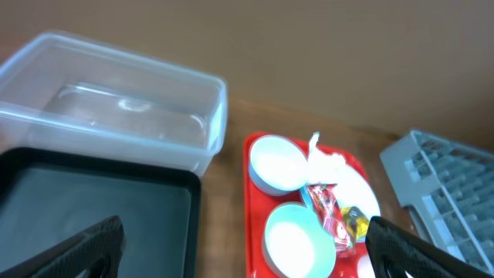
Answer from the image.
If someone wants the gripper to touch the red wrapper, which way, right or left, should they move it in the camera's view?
right
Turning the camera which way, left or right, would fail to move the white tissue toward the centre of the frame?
left
